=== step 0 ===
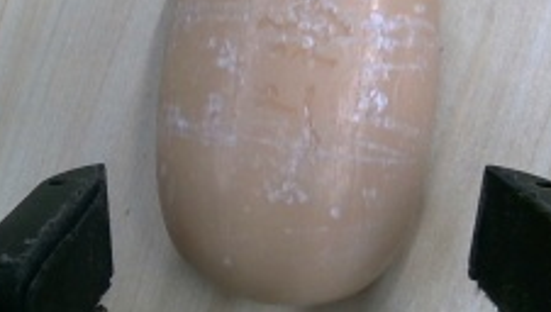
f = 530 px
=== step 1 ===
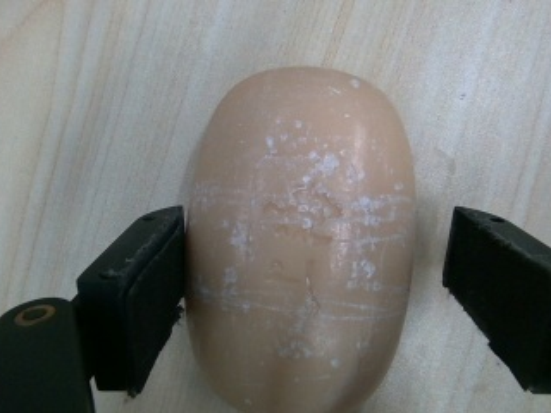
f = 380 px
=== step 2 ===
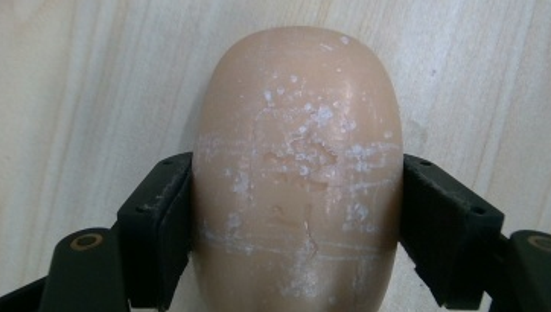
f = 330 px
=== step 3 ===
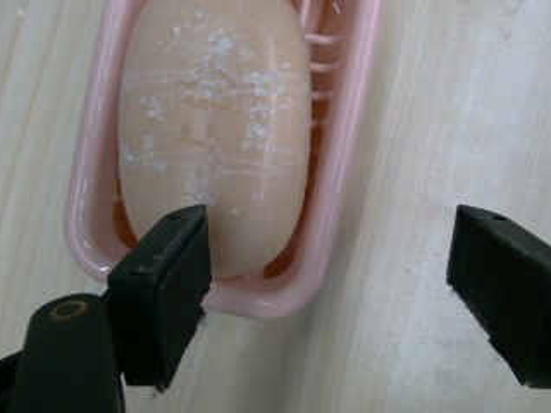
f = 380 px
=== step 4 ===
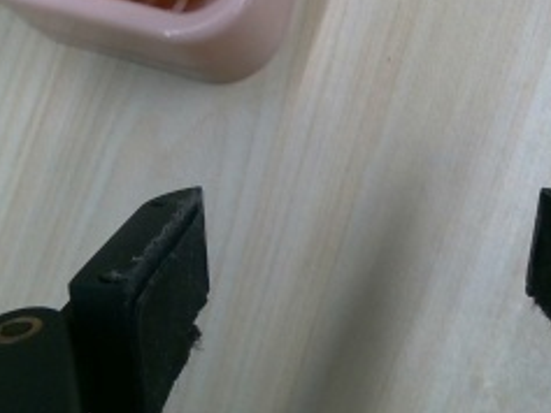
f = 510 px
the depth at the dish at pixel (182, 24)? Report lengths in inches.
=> 4.9
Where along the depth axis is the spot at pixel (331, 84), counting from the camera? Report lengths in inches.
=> 5.9
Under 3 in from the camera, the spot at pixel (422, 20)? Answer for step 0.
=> no
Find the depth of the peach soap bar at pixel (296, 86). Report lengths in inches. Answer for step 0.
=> 4.1
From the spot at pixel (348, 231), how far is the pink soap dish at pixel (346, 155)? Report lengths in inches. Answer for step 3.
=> 1.6
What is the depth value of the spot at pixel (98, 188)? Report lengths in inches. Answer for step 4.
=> 6.4
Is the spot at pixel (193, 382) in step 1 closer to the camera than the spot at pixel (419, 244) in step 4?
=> yes
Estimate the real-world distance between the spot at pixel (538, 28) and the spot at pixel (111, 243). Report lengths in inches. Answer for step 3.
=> 6.9
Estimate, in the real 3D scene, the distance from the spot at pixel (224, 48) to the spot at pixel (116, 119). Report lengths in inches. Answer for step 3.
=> 1.8
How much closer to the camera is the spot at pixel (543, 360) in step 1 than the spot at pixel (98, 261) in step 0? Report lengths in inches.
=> 0.9
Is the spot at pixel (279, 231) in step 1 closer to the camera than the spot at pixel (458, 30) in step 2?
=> yes
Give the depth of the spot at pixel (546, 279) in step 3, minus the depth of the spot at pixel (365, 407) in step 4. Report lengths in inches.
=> -3.3
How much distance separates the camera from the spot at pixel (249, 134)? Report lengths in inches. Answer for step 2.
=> 2.8
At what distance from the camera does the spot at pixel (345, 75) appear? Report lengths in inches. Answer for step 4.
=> 5.9
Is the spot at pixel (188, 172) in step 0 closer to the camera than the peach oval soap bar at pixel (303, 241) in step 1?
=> no
